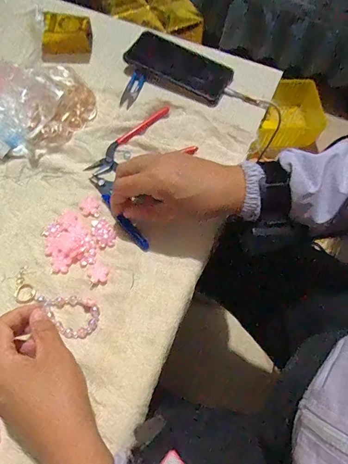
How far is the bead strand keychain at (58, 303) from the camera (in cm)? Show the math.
Opposite edges: (15, 289), (97, 327)
Real size across the view ≈ 10.1 cm
Apparent size = √((97 - 15)² + (327 - 289)²) = 90 px
Focal length ≈ 330 px
Distance = focal length × real size / apparent size = 330 × 10.1 / 90 = 37.0 cm
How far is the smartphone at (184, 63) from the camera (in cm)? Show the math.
Opposite edges: (129, 47), (224, 91)
Real size across the view ≈ 15.9 cm
Apparent size = √((224 - 129)² + (91 - 47)²) = 105 px
Distance = focal length × real size / apparent size = 330 × 15.9 / 105 = 50.0 cm
